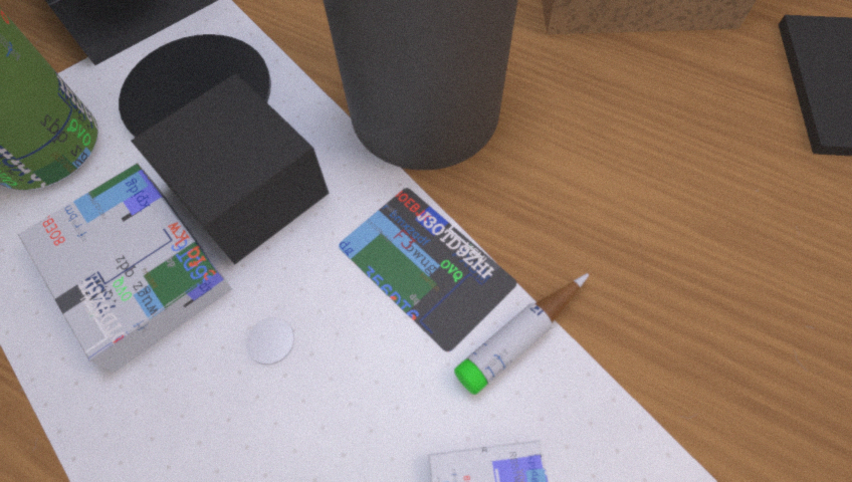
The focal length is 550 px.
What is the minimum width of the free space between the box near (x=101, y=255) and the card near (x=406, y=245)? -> around 6.0 centimetres
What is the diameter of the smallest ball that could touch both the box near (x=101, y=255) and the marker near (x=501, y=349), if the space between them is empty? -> around 12.5 centimetres
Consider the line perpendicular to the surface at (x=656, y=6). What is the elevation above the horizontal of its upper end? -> around 0 degrees
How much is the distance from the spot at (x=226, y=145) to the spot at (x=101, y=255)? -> around 8.4 centimetres
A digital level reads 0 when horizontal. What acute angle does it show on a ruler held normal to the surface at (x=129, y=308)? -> around 90 degrees
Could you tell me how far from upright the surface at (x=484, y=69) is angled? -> around 0 degrees
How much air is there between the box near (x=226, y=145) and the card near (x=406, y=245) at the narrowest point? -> around 2.8 centimetres
